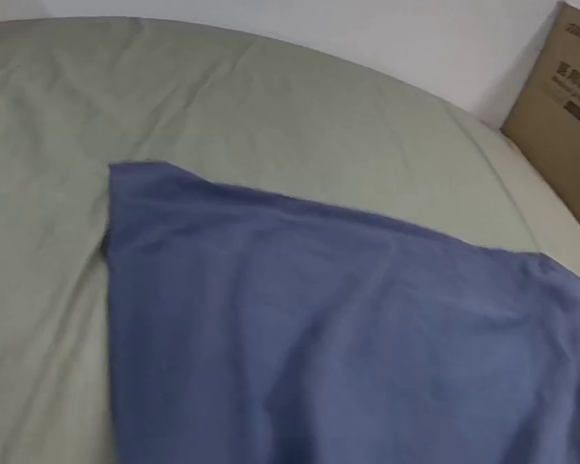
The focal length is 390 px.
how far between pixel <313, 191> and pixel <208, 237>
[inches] 5.1 in
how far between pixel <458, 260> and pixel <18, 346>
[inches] 14.8 in
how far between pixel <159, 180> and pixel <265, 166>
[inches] 4.2 in
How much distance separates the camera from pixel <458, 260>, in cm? 37.6 cm
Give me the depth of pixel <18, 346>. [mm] 160 mm
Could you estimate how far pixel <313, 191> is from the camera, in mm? 367 mm
